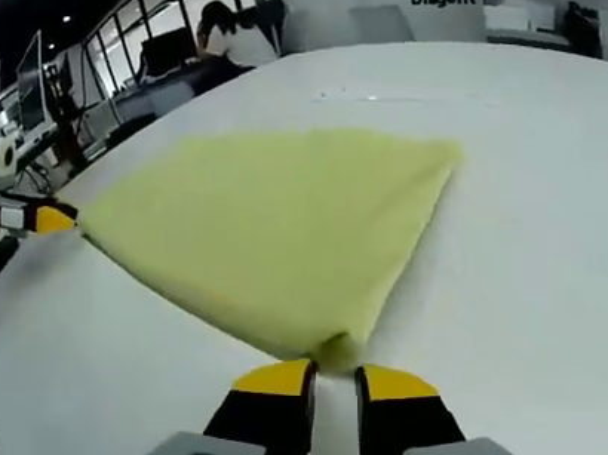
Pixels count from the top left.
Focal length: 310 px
Input: Estimate the true distance between the spot at (254, 86) and the spot at (178, 143). [centimetres] No need to be exact.
Output: 32
Input: Looking at this photo, is the spot at (254, 86) or the spot at (203, 45) farther from where the picture was taken?
Output: spot at (203, 45)
Input: Please report the distance between the lens and the spot at (144, 55). [centimetres] No need to be exact.
Output: 223
Input: farther from camera: the spot at (512, 20) or the spot at (128, 143)?
Output: spot at (512, 20)
Input: is the camera less than 70 centimetres away from the spot at (178, 143)
True or false?
Output: true
